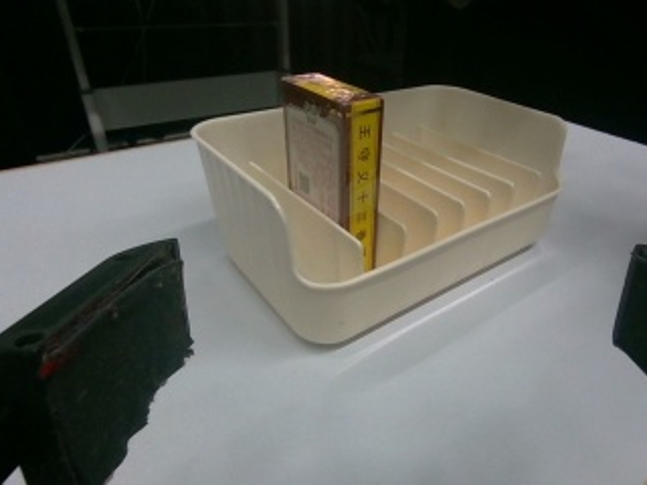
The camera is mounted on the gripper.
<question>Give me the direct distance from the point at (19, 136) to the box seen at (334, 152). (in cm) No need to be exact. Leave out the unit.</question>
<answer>162</answer>
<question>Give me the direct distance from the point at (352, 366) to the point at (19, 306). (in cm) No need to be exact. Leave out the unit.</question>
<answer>21</answer>
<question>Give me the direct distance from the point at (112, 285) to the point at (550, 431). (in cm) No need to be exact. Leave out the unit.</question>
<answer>21</answer>
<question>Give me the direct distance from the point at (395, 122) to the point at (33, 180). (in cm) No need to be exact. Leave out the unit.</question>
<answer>34</answer>
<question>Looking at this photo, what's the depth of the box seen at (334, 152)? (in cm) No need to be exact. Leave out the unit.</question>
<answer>24</answer>
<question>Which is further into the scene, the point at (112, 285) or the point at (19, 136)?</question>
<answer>point at (19, 136)</answer>
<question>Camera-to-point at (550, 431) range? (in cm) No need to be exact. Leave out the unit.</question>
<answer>20</answer>
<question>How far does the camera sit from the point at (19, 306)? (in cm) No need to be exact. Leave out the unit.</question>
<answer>28</answer>
